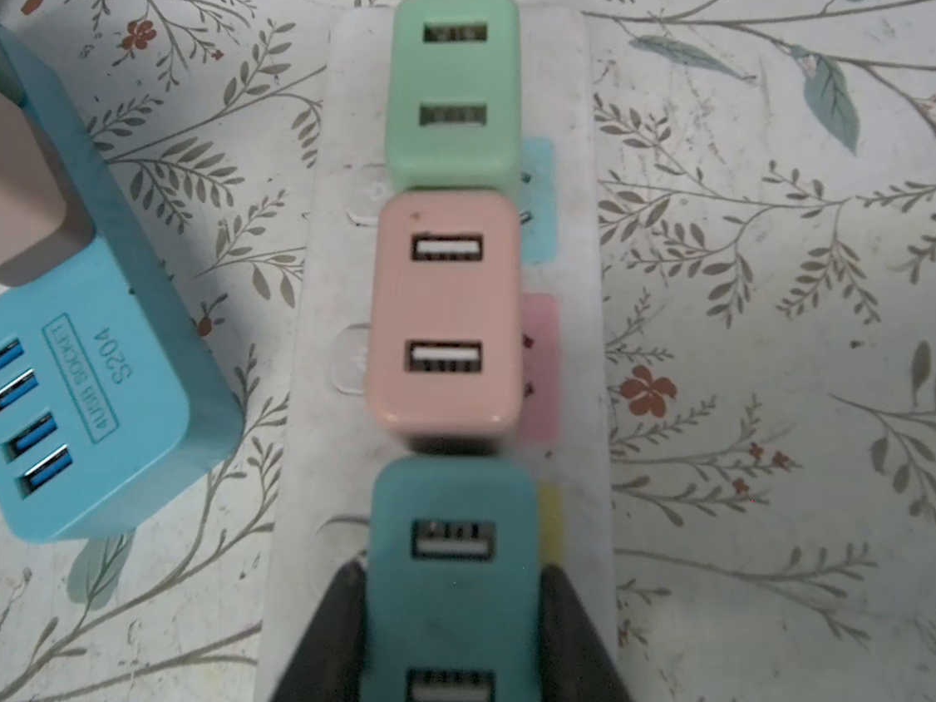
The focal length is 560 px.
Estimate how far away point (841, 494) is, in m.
0.15
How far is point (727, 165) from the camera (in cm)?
18.1
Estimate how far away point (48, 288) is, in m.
0.15
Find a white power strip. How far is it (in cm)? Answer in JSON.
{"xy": [319, 308], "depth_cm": 14.3}
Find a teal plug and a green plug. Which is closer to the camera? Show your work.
Teal plug: at (448, 620), depth ≈ 7.9 cm
Green plug: at (455, 84), depth ≈ 10.5 cm
Compare the depths: 7.9 < 10.5
Closer to the camera: teal plug
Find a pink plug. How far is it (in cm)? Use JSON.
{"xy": [444, 308], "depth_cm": 9.3}
